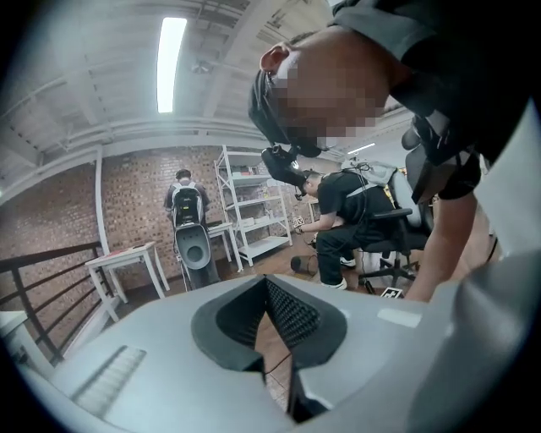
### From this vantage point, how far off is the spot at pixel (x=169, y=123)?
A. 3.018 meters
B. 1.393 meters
B

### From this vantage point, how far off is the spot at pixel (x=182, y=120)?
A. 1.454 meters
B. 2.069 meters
A

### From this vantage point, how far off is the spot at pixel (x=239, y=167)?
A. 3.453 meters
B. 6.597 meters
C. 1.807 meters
C

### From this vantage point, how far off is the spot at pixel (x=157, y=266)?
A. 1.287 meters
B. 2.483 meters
A

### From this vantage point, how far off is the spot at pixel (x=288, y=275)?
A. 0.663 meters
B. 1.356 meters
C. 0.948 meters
B

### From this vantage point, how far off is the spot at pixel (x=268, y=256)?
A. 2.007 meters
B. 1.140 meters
A

